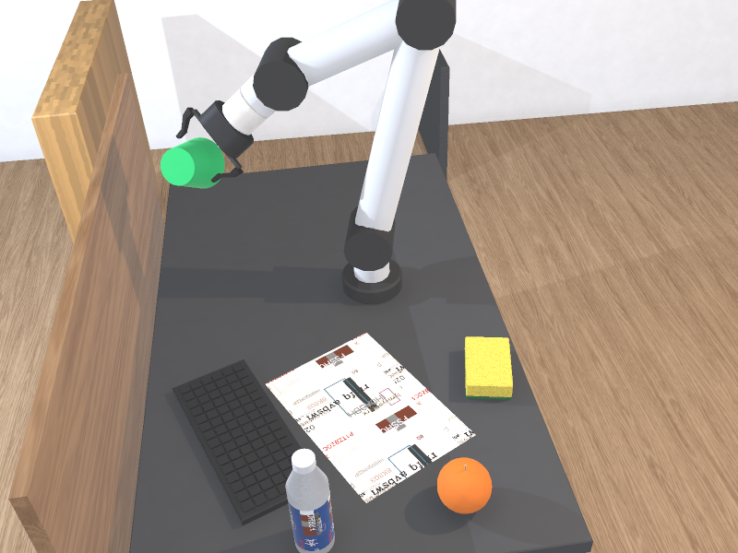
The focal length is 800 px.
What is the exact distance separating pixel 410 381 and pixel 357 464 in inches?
7.50

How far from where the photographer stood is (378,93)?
10.884 feet

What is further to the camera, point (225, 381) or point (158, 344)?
point (158, 344)

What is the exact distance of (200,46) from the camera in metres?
3.12

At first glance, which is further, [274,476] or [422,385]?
[422,385]

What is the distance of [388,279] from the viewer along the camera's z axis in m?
1.50

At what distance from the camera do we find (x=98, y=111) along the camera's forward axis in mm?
2216

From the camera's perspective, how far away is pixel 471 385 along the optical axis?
4.200 feet

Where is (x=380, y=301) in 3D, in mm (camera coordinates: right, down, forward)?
(22, 48, 1489)

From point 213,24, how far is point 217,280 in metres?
1.82

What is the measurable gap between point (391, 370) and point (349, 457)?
0.20m

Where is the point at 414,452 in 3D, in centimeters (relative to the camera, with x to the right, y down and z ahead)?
(7.0, 27.0, 122.1)

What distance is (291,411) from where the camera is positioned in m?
1.29

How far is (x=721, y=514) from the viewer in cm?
189.1

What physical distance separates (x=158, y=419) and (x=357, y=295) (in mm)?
424

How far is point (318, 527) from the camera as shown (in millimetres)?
1048

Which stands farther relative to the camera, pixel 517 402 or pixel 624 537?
pixel 624 537
